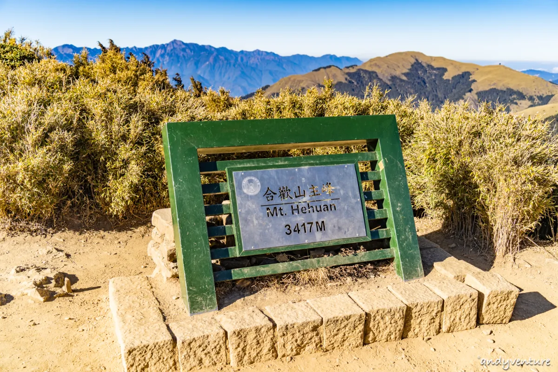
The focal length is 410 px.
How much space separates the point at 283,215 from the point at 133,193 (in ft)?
8.38

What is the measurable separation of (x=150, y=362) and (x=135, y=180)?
289cm

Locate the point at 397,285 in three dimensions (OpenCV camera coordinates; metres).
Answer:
(0.96, 0.80, 3.34)

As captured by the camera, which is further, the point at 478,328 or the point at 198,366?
the point at 478,328

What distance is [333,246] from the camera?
11.9ft

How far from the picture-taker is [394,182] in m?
3.59

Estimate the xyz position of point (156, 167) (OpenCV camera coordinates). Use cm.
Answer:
(-156, -24, 528)

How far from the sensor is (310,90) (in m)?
7.71

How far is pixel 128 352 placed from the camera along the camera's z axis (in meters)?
2.47

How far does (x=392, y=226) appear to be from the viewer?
3.55 metres

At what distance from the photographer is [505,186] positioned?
427 cm

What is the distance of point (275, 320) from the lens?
2.79 m

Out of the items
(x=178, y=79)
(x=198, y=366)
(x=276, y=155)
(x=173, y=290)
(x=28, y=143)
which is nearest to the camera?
(x=198, y=366)

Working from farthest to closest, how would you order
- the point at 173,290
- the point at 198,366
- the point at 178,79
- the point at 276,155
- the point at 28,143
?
the point at 178,79, the point at 276,155, the point at 28,143, the point at 173,290, the point at 198,366

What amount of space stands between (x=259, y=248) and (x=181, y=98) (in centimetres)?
443

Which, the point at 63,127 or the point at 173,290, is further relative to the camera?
the point at 63,127

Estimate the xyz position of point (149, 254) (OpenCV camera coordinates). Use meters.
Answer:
(-1.44, 0.76, 4.61)

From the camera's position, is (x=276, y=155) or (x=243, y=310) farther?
(x=276, y=155)

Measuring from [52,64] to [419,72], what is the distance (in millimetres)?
58938

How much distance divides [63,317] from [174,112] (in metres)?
3.42

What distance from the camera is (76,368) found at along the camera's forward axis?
2723 mm

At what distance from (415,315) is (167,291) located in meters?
1.92

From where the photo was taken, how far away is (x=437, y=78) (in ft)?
189
